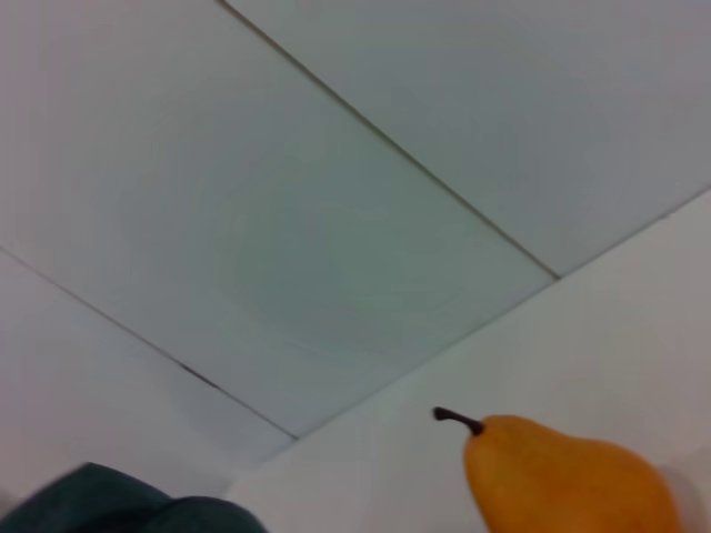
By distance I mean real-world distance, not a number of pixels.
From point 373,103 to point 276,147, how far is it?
7.7 cm

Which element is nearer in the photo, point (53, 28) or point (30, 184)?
point (53, 28)

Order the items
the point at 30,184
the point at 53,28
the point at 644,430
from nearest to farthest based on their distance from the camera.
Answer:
the point at 644,430 → the point at 53,28 → the point at 30,184

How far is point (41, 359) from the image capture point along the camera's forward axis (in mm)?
761

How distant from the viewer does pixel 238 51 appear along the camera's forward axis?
39.9 cm

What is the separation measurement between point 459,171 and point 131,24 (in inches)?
8.55

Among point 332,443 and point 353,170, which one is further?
point 332,443

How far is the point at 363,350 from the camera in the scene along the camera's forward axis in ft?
1.86

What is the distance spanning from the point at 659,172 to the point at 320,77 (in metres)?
0.21

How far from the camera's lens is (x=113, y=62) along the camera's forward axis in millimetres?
430

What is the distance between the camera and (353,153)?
42.9 cm

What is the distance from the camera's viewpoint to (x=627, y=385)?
0.38 meters

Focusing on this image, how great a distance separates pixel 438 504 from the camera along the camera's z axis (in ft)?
1.46

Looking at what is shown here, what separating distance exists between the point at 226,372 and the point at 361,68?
0.36 meters

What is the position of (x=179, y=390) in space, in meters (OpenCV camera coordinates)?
(-0.193, 0.127, 0.709)

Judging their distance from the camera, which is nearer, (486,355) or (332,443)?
(486,355)

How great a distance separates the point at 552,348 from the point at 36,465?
0.85m

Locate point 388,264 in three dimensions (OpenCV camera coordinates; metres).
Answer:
(0.018, -0.003, 0.488)

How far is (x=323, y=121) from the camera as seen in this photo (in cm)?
41.8

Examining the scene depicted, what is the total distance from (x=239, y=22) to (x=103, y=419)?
0.59 m

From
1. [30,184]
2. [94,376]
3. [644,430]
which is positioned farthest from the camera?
[94,376]

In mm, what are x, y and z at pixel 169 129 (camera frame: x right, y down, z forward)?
(-131, -95, 456)

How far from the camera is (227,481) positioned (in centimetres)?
82.2
